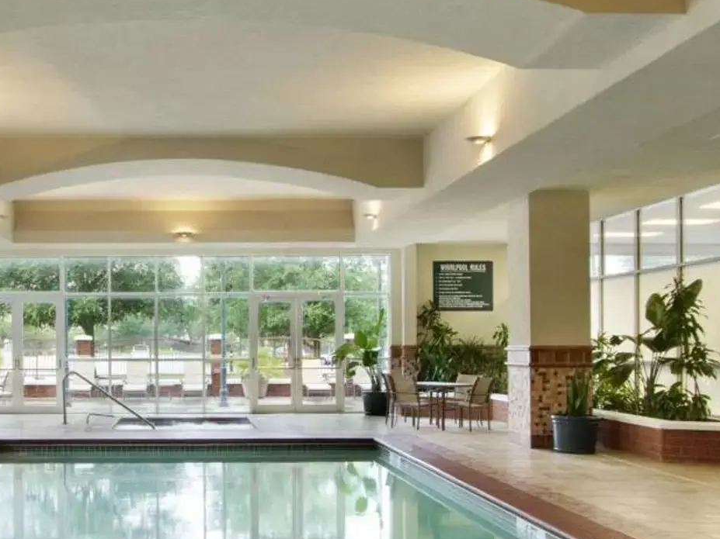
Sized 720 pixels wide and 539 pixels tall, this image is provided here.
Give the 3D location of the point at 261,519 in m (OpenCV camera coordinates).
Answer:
(-0.71, 1.82, 7.38)

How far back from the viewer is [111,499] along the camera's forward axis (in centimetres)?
815

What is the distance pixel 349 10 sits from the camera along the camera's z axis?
5611 mm

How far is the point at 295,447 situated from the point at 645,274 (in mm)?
5092

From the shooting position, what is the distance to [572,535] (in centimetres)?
607

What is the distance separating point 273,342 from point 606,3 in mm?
11666

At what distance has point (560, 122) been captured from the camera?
7.37 meters

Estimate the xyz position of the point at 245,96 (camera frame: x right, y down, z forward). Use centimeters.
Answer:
(-97, -143, 868)

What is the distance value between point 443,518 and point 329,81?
3494 millimetres

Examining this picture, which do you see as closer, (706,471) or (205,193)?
(706,471)

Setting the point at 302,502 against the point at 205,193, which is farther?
the point at 205,193

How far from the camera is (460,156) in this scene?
950cm

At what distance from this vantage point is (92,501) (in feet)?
26.3

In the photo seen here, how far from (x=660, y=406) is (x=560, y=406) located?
946 mm

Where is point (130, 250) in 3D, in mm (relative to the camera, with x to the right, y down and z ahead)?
(-3420, -287, 15152)

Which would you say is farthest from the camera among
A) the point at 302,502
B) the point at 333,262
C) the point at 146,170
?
the point at 333,262

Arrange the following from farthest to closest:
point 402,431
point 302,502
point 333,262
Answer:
point 333,262, point 402,431, point 302,502

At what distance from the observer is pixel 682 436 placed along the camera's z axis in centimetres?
999

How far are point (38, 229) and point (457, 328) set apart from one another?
666cm

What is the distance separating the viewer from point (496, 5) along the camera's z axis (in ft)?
17.6

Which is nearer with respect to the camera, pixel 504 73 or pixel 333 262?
pixel 504 73

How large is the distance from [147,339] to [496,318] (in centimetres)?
550

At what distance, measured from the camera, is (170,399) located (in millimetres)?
16295
